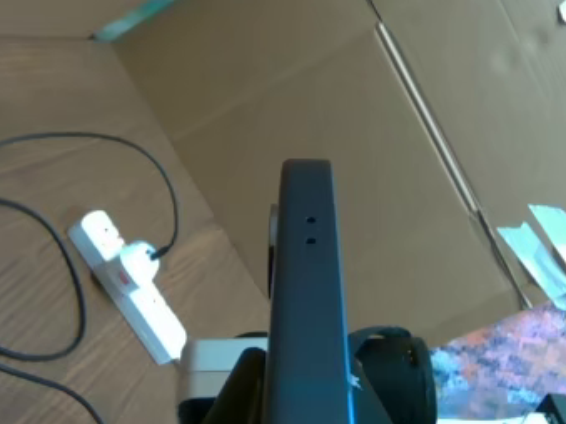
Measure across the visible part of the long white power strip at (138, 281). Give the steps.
True span ≈ 6.5 cm
Opposite edges: (113, 299), (157, 269)
Span in the image = √((157 - 113)² + (299 - 269)²) = 53 px
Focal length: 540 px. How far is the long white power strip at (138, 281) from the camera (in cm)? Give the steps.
Distance from the camera = focal length · true span / span in the image = 540 · 6.5 / 53 = 66.2 cm
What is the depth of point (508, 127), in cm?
93.0
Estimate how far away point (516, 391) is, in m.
1.081
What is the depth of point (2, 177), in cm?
58.4
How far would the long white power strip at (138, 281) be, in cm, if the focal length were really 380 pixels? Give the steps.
Distance from the camera = focal length · true span / span in the image = 380 · 6.5 / 53 = 46.6 cm
